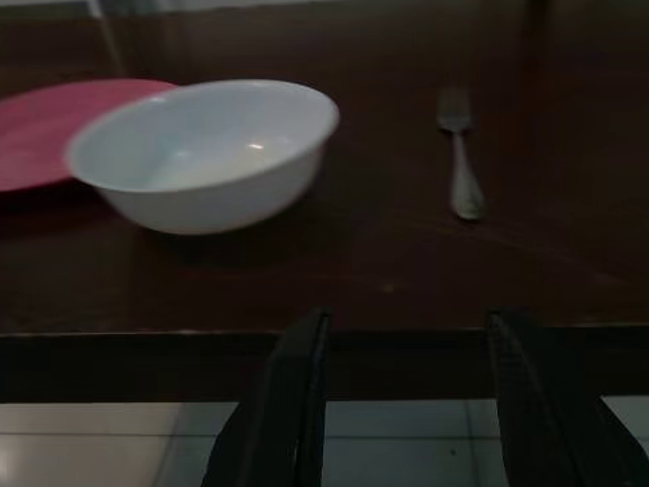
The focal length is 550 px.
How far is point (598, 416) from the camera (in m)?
0.075
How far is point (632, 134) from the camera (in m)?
0.382
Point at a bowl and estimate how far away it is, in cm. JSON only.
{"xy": [201, 150], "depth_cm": 36.2}
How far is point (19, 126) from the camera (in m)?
0.455
